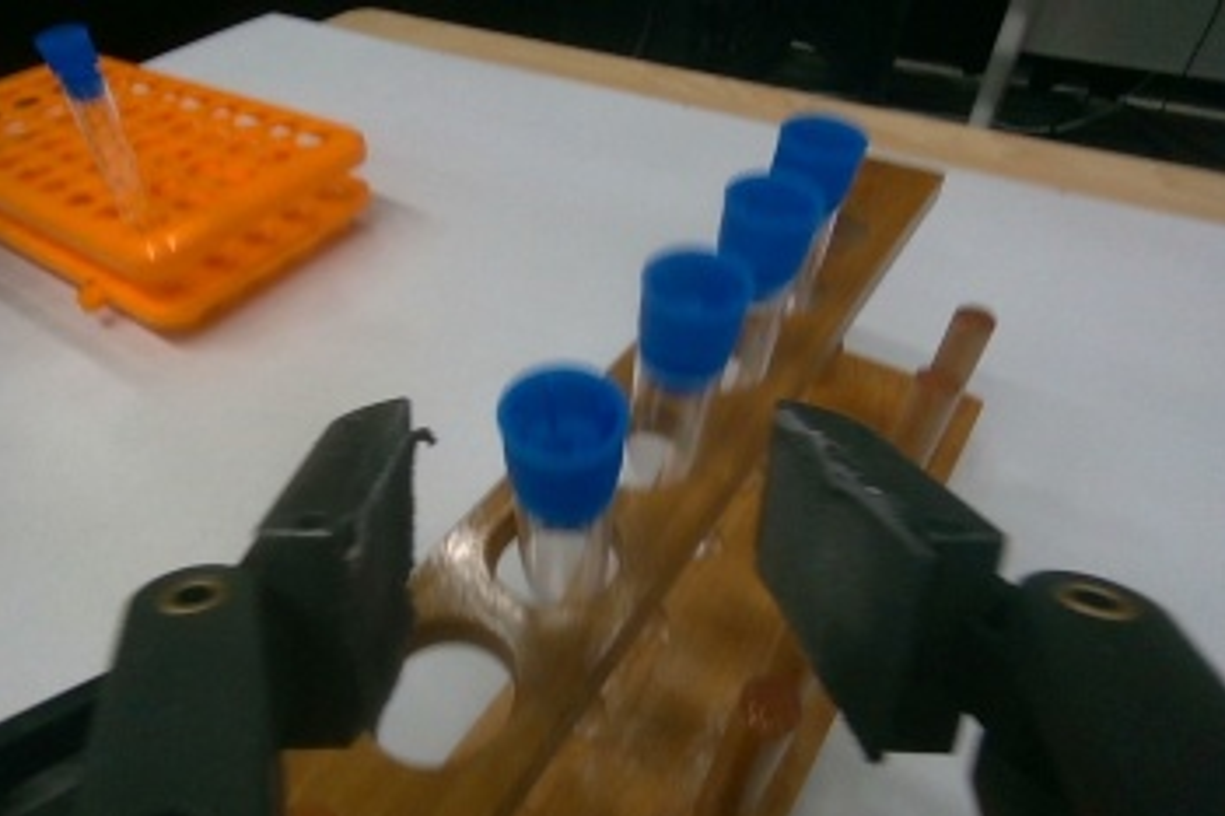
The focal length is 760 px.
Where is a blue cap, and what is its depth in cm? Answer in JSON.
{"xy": [561, 408], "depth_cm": 8.7}
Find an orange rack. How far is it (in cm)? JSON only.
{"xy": [253, 187], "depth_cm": 31.3}
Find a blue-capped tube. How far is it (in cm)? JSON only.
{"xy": [64, 43], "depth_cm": 24.5}
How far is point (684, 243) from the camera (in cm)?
34.8
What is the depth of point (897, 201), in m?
0.20
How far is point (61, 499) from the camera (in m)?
0.26
